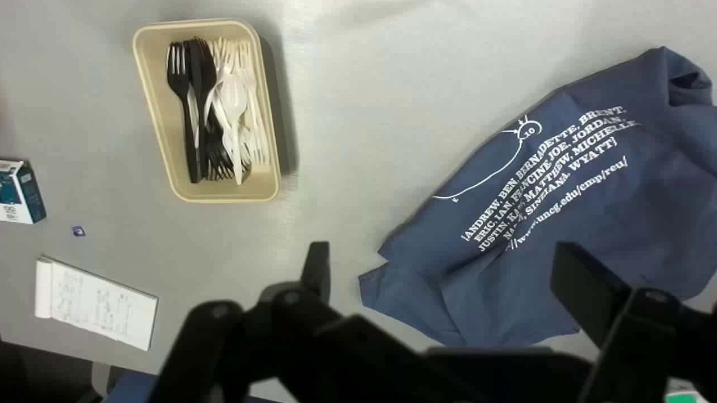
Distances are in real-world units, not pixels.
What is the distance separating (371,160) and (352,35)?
158 mm

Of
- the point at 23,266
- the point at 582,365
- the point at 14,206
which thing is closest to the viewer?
the point at 582,365

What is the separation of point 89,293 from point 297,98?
53.3 cm

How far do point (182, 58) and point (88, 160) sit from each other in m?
0.243

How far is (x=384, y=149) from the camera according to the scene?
54.8 centimetres

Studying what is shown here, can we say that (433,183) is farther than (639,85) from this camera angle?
Yes

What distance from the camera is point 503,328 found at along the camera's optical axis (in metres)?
0.580

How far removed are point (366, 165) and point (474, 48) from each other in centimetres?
19.7

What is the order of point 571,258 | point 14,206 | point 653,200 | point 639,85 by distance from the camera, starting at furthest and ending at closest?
point 14,206, point 653,200, point 639,85, point 571,258

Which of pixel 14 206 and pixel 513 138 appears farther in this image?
pixel 14 206

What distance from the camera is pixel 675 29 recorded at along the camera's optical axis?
443mm

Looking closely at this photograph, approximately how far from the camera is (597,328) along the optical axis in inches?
5.13

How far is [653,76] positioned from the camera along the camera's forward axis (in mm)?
433

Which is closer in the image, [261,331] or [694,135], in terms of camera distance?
[261,331]

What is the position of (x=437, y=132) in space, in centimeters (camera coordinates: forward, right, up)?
(52.8, 10.0, 8.8)

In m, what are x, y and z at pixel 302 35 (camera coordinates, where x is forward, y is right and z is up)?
(0.500, -0.068, 0.201)

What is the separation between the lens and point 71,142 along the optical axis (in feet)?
1.991

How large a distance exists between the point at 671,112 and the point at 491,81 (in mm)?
187

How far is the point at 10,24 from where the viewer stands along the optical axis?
21.29 inches

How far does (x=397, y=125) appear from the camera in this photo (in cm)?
53.1

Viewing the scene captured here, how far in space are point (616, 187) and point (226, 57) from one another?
0.509 meters

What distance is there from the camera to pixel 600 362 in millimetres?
81

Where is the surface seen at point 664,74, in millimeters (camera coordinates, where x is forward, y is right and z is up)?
(430, 320, 133)
